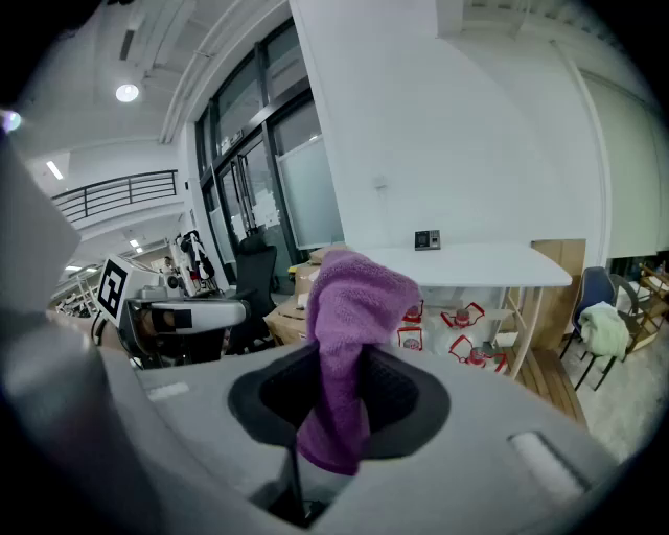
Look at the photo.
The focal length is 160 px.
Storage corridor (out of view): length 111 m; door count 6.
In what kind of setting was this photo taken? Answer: An indoor workspace
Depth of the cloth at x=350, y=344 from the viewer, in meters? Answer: 0.09
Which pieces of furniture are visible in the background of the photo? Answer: A white table and chairs
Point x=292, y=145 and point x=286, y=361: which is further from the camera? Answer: point x=292, y=145
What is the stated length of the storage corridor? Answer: 111 m
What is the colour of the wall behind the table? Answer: White
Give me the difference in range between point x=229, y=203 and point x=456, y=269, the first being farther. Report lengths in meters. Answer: 2.04
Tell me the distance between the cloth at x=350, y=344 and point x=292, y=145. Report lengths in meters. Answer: 2.32
